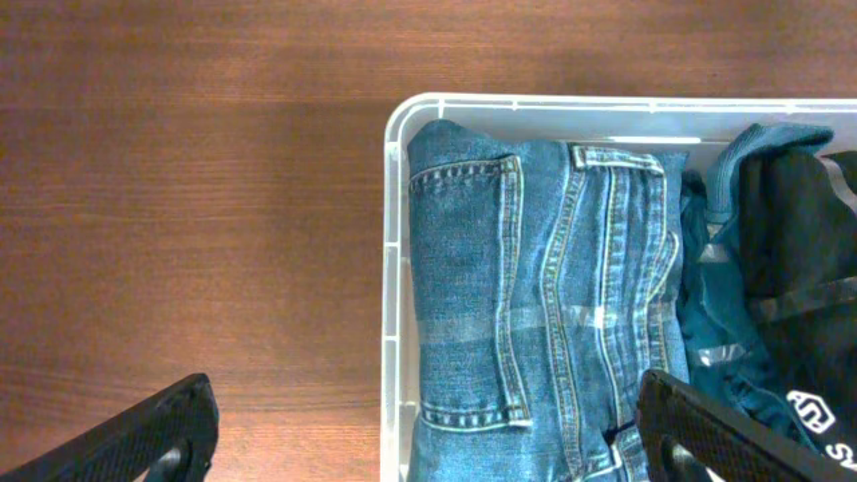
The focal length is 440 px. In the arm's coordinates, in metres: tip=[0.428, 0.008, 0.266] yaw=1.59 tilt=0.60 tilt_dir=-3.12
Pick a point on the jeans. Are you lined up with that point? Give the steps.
Jeans: pixel (545, 241)
Spot straight below the gripper: (429, 345)
Gap right in the picture ≈ 0.069 m
Gap up in the picture ≈ 0.060 m
Picture right, in the arm's axes = (cos(yaw), sin(yaw)) = (cos(1.59), sin(1.59)) = (-0.019, 1.000)
Picture up, in the arm's axes = (-sin(yaw), cos(yaw)) = (-1.000, -0.019)
Move = gap right * picture right + gap up * picture up = 0.069 * (-0.019, 1.000) + 0.060 * (-1.000, -0.019) = (-0.061, 0.068) m
Target = tip + move = (0.428, 0.008) + (-0.061, 0.068) = (0.367, 0.076) m
Distance to move = sqrt((-0.061)^2 + 0.068^2) = 0.091 m
Lined up (within 0.02 m)? 0.091 >= 0.02, so no
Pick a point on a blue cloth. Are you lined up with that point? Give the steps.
Blue cloth: pixel (733, 374)
Spot straight below the gripper: (429, 345)
Gap right in the picture ≈ 0.209 m
Gap up in the picture ≈ -0.025 m
Picture right, in the arm's axes = (cos(yaw), sin(yaw)) = (cos(1.59), sin(1.59)) = (-0.019, 1.000)
Picture up, in the arm's axes = (-sin(yaw), cos(yaw)) = (-1.000, -0.019)
Move = gap right * picture right + gap up * picture up = 0.209 * (-0.019, 1.000) + (-0.025) * (-1.000, -0.019) = (0.021, 0.209) m
Target = tip + move = (0.428, 0.008) + (0.021, 0.209) = (0.449, 0.217) m
Distance to move = sqrt(0.021^2 + 0.209^2) = 0.210 m
Lined up (within 0.02 m)? 0.210 >= 0.02, so no
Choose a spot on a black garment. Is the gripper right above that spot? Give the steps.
Black garment: pixel (798, 186)
Spot straight below the gripper: (429, 345)
Gap right in the picture ≈ 0.225 m
Gap up in the picture ≈ 0.094 m
Picture right, in the arm's axes = (cos(yaw), sin(yaw)) = (cos(1.59), sin(1.59)) = (-0.019, 1.000)
Picture up, in the arm's axes = (-sin(yaw), cos(yaw)) = (-1.000, -0.019)
Move = gap right * picture right + gap up * picture up = 0.225 * (-0.019, 1.000) + 0.094 * (-1.000, -0.019) = (-0.098, 0.223) m
Target = tip + move = (0.428, 0.008) + (-0.098, 0.223) = (0.330, 0.231) m
Distance to move = sqrt((-0.098)^2 + 0.223^2) = 0.244 m
Lined up (within 0.02 m)? 0.244 >= 0.02, so no
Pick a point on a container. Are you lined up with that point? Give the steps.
Container: pixel (644, 125)
Spot straight below the gripper: (429, 345)
Gap right in the picture ≈ 0.134 m
Gap up in the picture ≈ 0.133 m
Picture right, in the arm's axes = (cos(yaw), sin(yaw)) = (cos(1.59), sin(1.59)) = (-0.019, 1.000)
Picture up, in the arm's axes = (-sin(yaw), cos(yaw)) = (-1.000, -0.019)
Move = gap right * picture right + gap up * picture up = 0.134 * (-0.019, 1.000) + 0.133 * (-1.000, -0.019) = (-0.136, 0.131) m
Target = tip + move = (0.428, 0.008) + (-0.136, 0.131) = (0.292, 0.139) m
Distance to move = sqrt((-0.136)^2 + 0.131^2) = 0.189 m
Lined up (within 0.02 m)? 0.189 >= 0.02, so no
